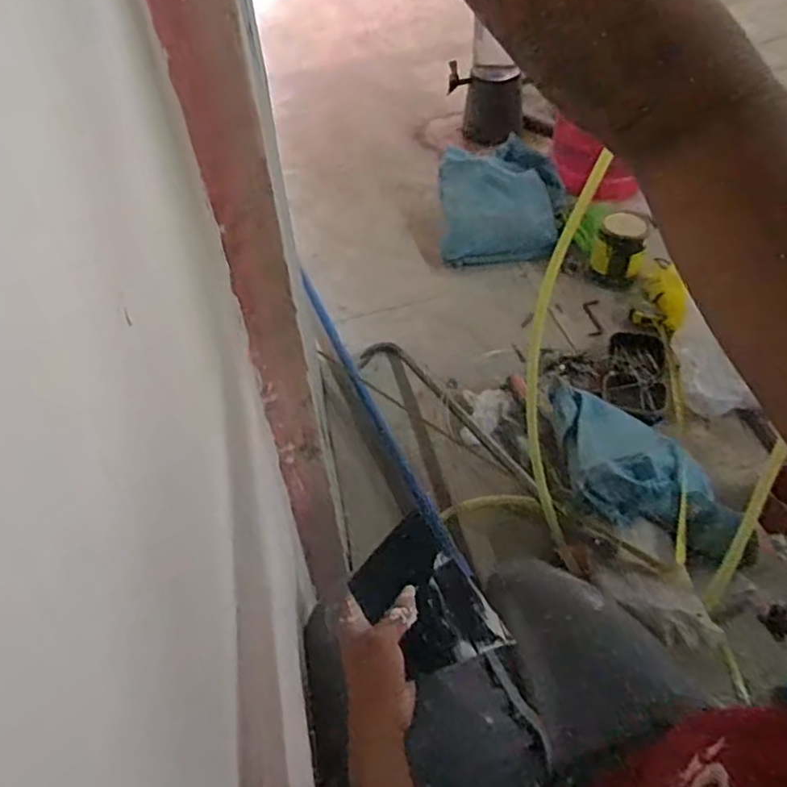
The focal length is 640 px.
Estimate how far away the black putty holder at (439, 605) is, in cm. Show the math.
Opposite edges: (406, 515), (502, 645)
True size: about 14.3 cm
Apparent size = sqrt((502 - 406)^2 + (645 - 515)^2) = 162 px
Depth = focal length * true size / apparent size = 640 * 14.3 / 162 = 56.5 cm
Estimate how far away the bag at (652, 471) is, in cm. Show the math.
Opposite edges: (550, 417), (739, 522)
True size: about 31.6 cm
Apparent size = sqrt((739 - 550)^2 + (522 - 417)^2) = 216 px
Depth = focal length * true size / apparent size = 640 * 31.6 / 216 = 93.6 cm
